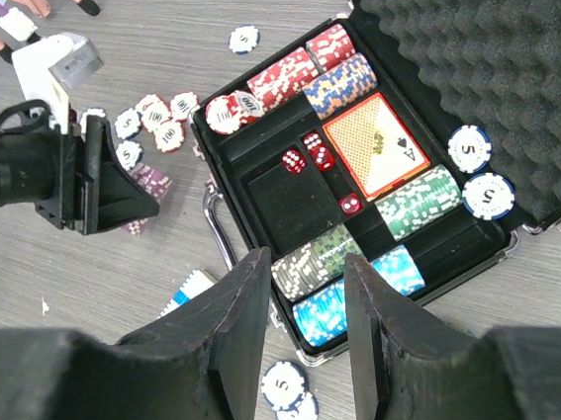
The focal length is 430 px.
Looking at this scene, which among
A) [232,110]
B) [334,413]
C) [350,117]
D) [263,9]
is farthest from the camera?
[263,9]

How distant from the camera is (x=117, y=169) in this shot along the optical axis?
1.260ft

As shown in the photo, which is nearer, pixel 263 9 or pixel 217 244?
pixel 217 244

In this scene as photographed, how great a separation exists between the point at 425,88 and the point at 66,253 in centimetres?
43.9

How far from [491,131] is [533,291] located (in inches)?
5.46

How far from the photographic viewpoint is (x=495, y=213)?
327 millimetres

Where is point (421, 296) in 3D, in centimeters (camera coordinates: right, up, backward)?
(11.8, -7.3, -34.8)

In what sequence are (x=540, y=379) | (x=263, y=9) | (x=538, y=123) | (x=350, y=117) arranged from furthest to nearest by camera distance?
(x=263, y=9), (x=350, y=117), (x=538, y=123), (x=540, y=379)

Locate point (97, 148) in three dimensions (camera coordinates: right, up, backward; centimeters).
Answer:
(-14.7, 4.9, -35.6)

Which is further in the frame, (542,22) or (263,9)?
(263,9)

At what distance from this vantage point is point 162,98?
1.775ft

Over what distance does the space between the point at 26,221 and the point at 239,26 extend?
1.185 feet

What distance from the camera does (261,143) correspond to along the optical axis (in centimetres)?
46.3

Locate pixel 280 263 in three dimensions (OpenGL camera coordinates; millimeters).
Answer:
(1, -48, -381)

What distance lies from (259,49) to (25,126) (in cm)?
27.1

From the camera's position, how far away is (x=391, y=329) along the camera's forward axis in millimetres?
78

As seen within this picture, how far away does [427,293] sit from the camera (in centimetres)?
34.8

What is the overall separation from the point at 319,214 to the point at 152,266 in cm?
19.3

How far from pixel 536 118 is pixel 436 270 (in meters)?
0.145

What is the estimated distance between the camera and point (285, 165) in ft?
1.429

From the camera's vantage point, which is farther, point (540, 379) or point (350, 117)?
point (350, 117)

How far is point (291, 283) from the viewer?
370 mm

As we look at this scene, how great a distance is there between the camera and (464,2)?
0.295 metres
